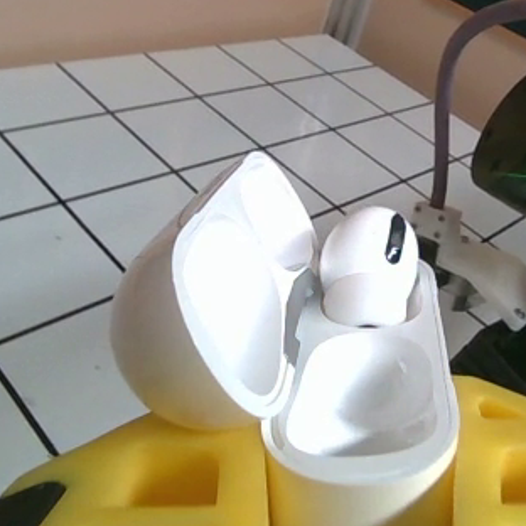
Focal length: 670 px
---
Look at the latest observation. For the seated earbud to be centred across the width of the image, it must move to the left.
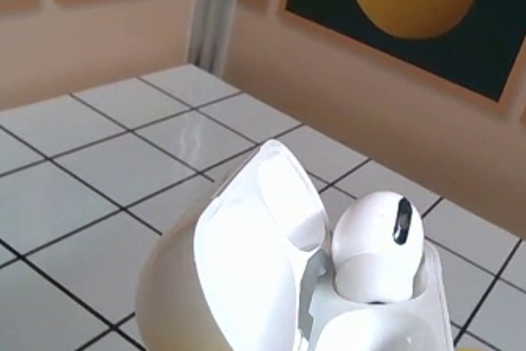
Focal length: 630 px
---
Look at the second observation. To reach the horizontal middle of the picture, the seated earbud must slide left.
